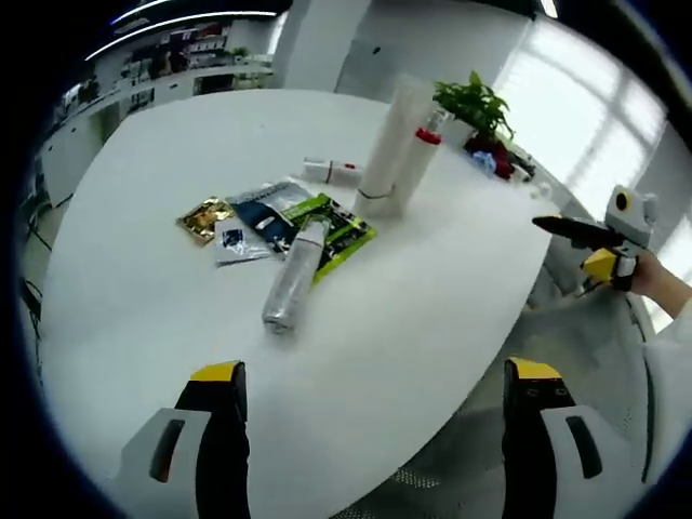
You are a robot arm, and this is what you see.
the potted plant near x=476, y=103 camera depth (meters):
0.73
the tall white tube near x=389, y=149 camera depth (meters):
0.23
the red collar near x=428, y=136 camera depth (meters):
0.24
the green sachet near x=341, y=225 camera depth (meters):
0.27
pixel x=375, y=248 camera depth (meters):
0.27
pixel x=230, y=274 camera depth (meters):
0.19
